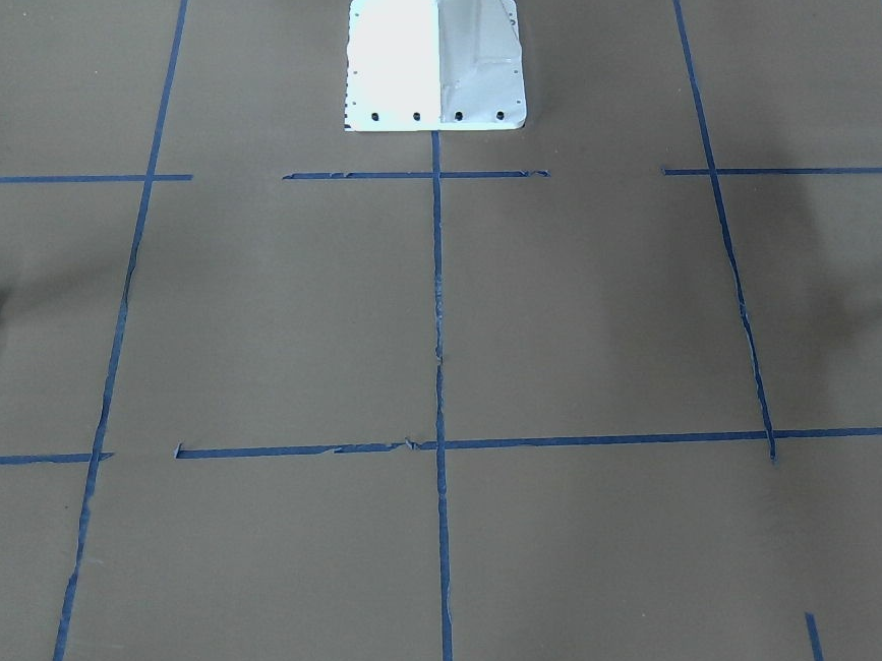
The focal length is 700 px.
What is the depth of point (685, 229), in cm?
97.3
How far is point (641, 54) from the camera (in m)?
1.115
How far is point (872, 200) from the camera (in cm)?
101.4
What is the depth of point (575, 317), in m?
0.914
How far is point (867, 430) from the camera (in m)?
0.868
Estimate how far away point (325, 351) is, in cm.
87.9
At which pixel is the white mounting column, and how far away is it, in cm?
(418, 60), 100.4 cm
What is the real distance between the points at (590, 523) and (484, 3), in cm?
71.9
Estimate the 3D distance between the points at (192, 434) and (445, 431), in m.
0.295
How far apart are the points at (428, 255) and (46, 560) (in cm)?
56.4
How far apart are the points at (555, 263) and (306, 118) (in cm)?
42.5
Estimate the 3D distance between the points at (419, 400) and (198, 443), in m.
0.261
